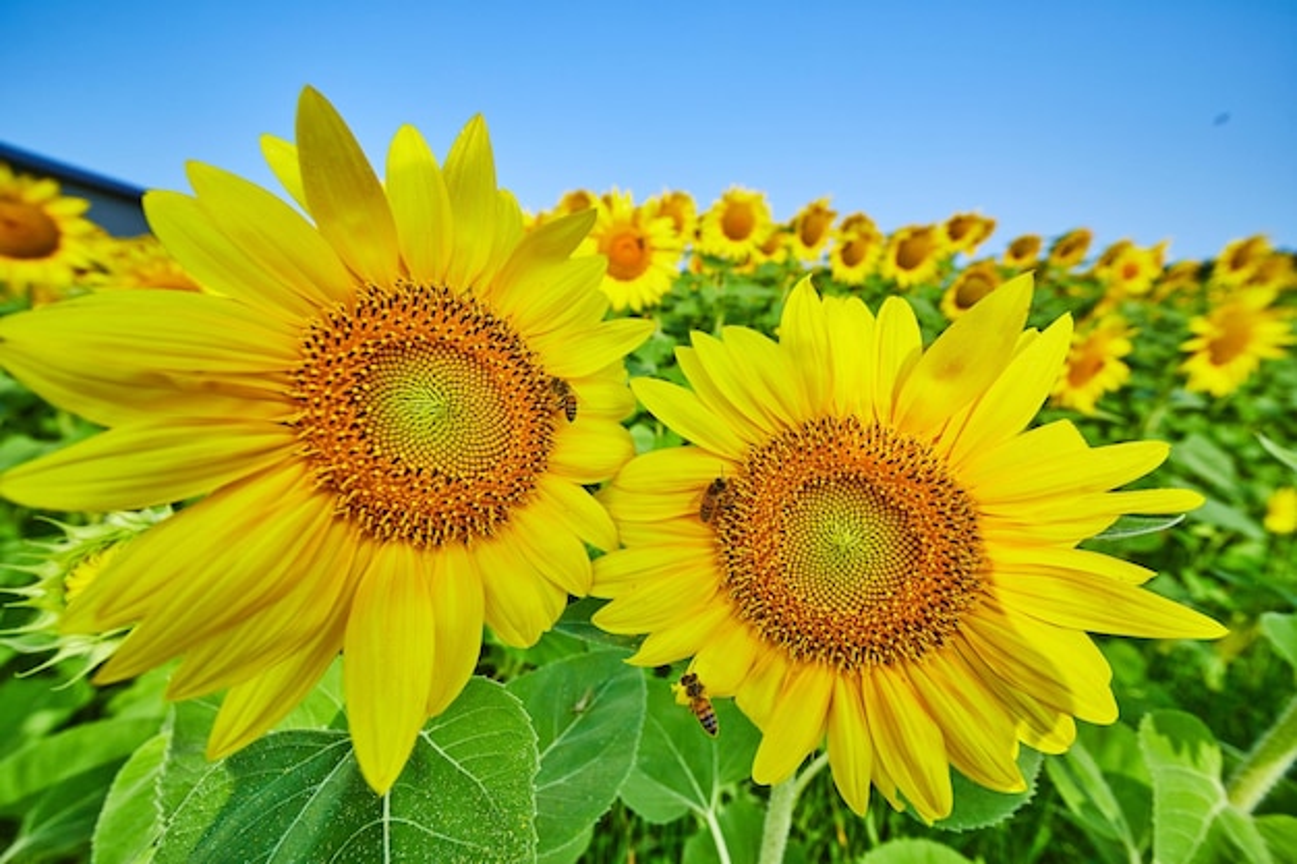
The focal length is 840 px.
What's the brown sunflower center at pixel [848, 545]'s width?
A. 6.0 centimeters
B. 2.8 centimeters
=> A. 6.0 centimeters
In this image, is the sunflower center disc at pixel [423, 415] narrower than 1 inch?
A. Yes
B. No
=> B. No
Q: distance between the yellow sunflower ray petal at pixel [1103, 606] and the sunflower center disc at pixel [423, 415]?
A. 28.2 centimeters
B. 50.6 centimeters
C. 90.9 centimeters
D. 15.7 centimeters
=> D. 15.7 centimeters
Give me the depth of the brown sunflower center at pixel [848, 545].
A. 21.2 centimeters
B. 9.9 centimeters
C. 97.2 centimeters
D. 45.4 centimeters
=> A. 21.2 centimeters
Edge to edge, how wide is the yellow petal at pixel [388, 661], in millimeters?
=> 18 millimeters
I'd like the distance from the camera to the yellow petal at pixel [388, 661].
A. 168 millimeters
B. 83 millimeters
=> A. 168 millimeters
